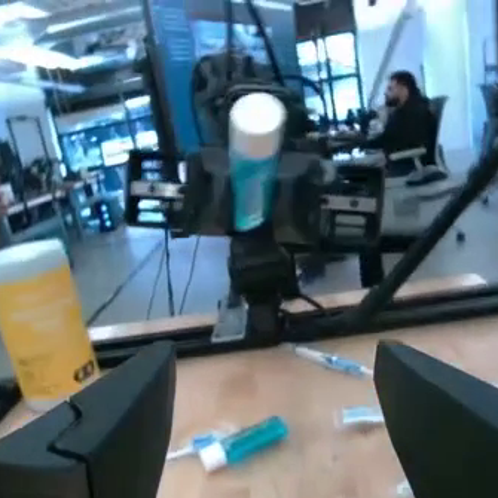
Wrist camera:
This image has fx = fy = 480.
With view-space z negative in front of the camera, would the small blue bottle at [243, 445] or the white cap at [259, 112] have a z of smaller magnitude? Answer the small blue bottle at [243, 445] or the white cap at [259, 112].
The white cap.
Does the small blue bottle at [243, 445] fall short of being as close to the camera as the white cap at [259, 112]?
Yes.
